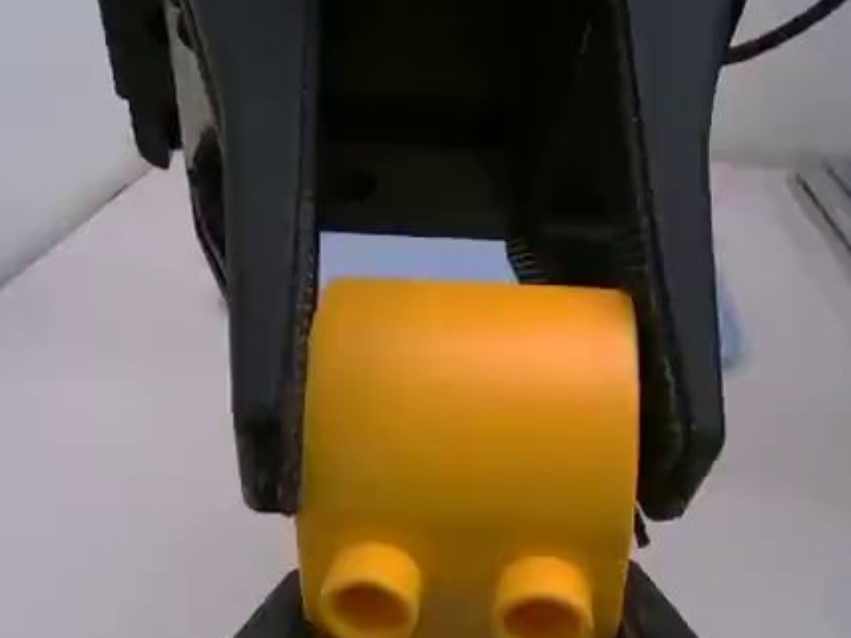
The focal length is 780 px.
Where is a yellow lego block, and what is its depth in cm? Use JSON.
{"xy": [473, 421], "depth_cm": 7.0}
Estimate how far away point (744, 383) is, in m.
0.532
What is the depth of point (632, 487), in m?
0.070
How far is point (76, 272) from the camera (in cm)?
60.9
